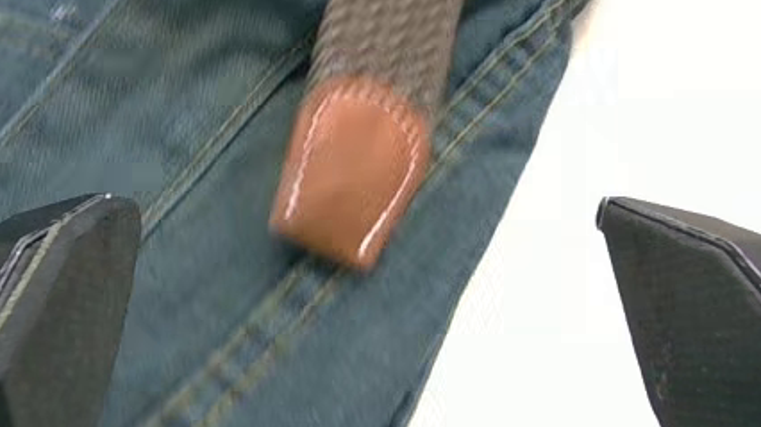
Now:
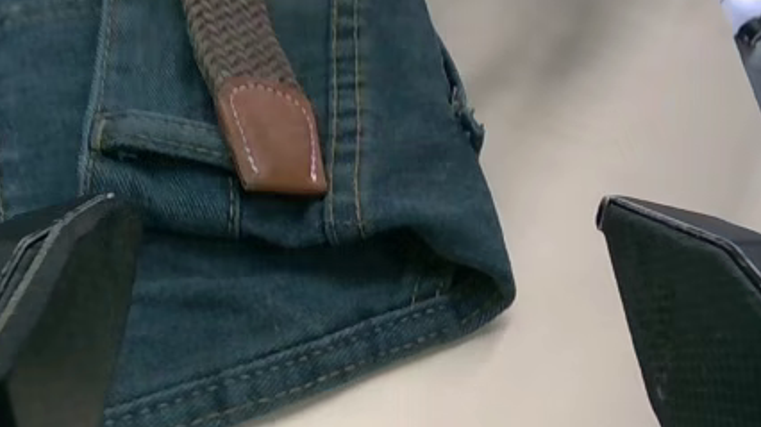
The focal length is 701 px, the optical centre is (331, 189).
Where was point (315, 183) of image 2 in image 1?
moved
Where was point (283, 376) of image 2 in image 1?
moved
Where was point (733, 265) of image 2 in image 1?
on the gripper
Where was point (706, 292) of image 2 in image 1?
on the gripper
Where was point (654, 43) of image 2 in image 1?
out of view
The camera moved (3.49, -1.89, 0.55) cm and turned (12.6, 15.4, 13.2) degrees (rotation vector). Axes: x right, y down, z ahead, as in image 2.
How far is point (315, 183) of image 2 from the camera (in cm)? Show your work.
Match in image 1: it moved, so can't triangulate
Depth ~ 15.2 cm
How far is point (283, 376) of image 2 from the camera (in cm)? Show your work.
Match in image 1: it moved, so can't triangulate
Depth ~ 13.4 cm
